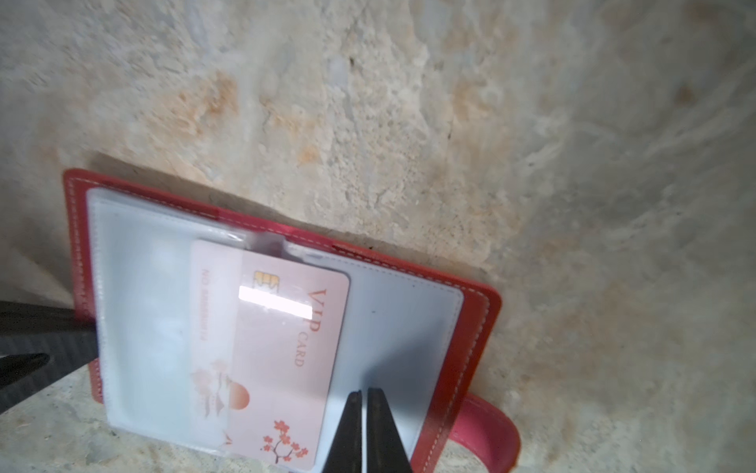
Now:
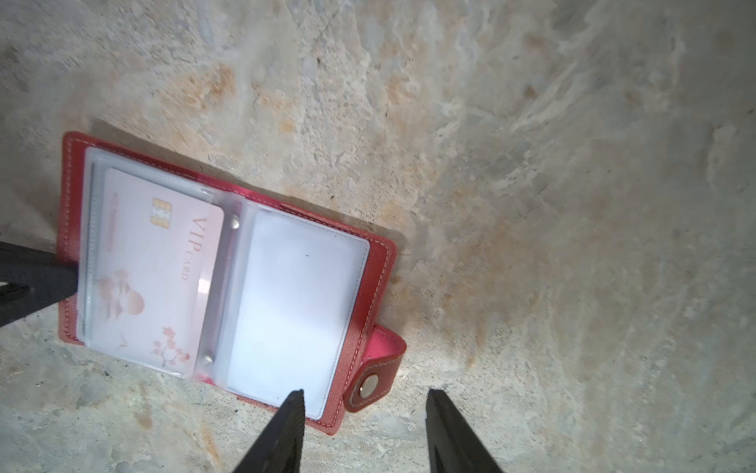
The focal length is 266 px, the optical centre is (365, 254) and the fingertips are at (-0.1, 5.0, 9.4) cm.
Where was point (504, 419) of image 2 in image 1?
out of view
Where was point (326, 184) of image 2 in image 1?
[362, 231]
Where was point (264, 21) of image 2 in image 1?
[274, 7]
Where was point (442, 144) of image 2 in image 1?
[532, 177]
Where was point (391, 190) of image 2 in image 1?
[453, 240]
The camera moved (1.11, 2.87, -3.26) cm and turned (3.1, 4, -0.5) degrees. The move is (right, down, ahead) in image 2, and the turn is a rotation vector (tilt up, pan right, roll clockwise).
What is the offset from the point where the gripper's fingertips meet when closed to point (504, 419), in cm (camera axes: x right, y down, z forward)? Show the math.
In image 1: out of view, so can't triangulate
Depth ≈ 14.1 cm
Right of the camera ≈ 7.5 cm
Down from the camera ≈ 8.1 cm
Offset = (right, down, depth) - fingertips = (7.5, 8.1, 14.1) - (-0.1, 5.0, 9.4) = (7.6, 3.1, 4.7) cm
Between the fingers? no
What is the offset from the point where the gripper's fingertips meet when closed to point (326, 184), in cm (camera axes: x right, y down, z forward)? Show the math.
In image 1: (362, 231)
Lens distortion: small
Corrected for the turn = (362, 231) rotated by (-3.1, -4, 0.5) degrees = (344, 245)
Shift in y = 245 - 184 = 61 px
Pixels from centre = 245 - 254 = -9 px
Depth = (focal length × move down - pixels from centre × move ahead) / shift = (266 × 2.87 - (-9) × (-3.26)) / 61 = (763.42 - 29.34) / 61 = 734.08 / 61 = 12.0 cm
Right of the camera ≈ -1.7 cm
Down from the camera ≈ -3.0 cm
Offset = (right, down, depth) - fingertips = (-1.7, -3.0, 12.0) - (-0.1, 5.0, 9.4) = (-1.6, -8.0, 2.6) cm
Between the fingers? no
